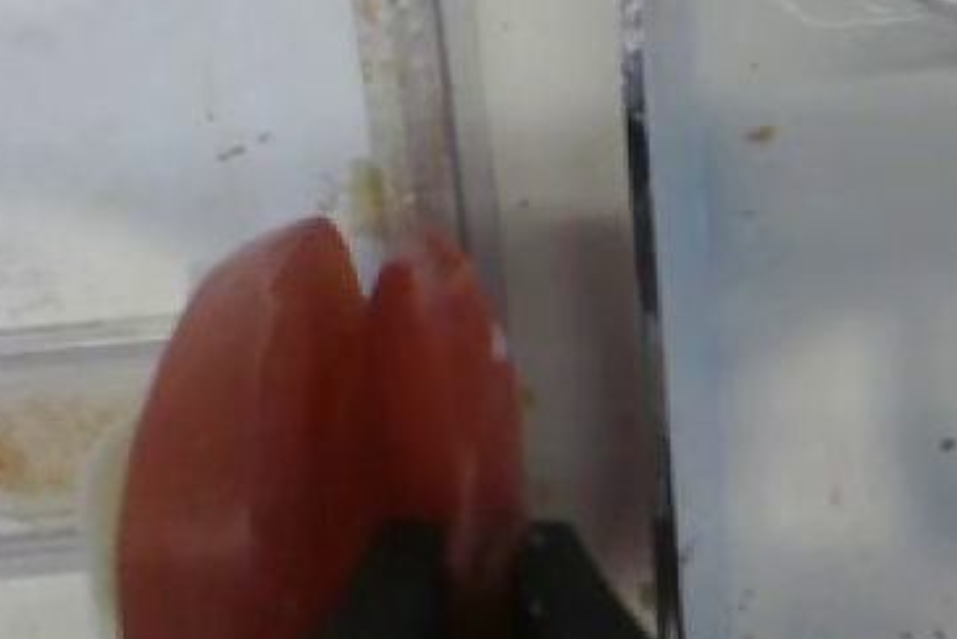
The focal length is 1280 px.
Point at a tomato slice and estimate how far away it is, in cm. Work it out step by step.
Pixel: (251, 490)
Opposite edges: (124, 506), (374, 506)
Size in pixels = 374 - 124 = 250 px
Physical size ≈ 2.4 cm
Distance = focal length · physical size / size in pixels = 1280 · 2.4 / 250 = 12.3 cm
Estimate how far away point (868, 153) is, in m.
0.170
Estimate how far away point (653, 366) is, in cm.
17.9
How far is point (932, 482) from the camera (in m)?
0.178
